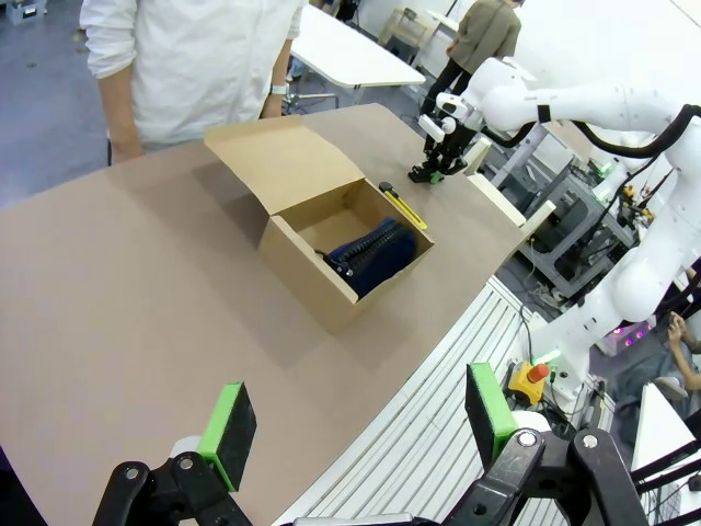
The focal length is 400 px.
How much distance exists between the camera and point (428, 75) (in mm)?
4195

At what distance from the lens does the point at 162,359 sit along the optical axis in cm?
46.0

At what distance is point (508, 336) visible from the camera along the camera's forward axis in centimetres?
97.6

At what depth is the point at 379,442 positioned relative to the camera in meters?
0.659

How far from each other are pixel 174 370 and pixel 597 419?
3.371 ft

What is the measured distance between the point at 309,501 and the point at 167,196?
0.540 m

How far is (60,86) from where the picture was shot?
1.868 m

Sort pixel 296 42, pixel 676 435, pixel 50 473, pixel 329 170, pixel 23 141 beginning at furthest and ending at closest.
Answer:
pixel 23 141, pixel 296 42, pixel 676 435, pixel 329 170, pixel 50 473

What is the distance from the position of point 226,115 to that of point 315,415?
25.56 inches

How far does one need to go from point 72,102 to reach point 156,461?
7.830 feet

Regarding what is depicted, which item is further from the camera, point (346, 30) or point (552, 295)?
point (552, 295)

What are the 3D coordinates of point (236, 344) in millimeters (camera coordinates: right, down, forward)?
(-156, 103, 520)

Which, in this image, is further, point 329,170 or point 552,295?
point 552,295

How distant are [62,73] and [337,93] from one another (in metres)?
2.015

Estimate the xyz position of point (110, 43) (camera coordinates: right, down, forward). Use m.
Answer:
(-0.422, -0.395, 0.525)

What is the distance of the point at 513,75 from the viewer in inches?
30.07

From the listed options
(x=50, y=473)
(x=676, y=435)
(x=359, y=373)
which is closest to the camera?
(x=50, y=473)

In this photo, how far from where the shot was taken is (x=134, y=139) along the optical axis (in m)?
0.691

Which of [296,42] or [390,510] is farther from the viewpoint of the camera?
[296,42]

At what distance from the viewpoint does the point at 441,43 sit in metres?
3.933

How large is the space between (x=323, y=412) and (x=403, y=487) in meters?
0.250

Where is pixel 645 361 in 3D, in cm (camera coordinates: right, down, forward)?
(188.3, 58.8, 199.3)

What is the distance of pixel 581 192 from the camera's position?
219.1cm
